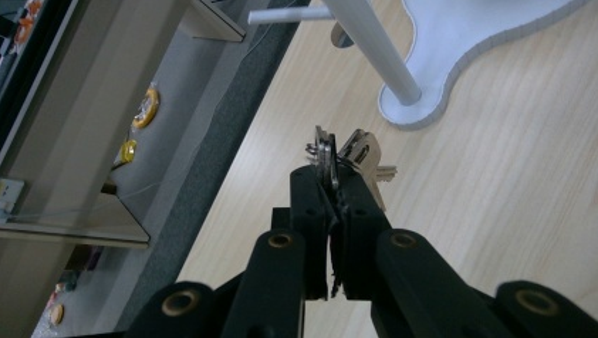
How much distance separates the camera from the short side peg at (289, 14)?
0.6 ft
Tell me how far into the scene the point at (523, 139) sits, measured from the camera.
0.7 ft
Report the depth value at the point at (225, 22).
4.4 ft
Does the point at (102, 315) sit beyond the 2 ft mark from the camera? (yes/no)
Yes
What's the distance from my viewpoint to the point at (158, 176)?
5.0 ft
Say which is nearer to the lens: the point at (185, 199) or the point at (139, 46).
The point at (139, 46)
